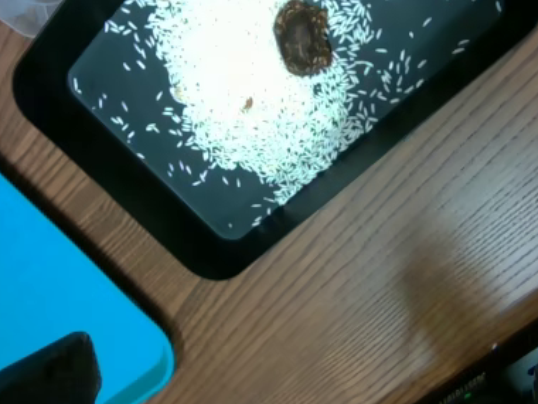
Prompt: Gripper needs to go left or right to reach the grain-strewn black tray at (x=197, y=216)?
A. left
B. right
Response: A.

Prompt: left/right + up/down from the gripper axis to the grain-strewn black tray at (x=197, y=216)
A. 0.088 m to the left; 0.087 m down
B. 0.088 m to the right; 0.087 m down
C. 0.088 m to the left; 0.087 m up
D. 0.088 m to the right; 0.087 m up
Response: A.

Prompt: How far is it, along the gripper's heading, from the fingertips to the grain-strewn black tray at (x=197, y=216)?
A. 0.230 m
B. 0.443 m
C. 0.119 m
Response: A.

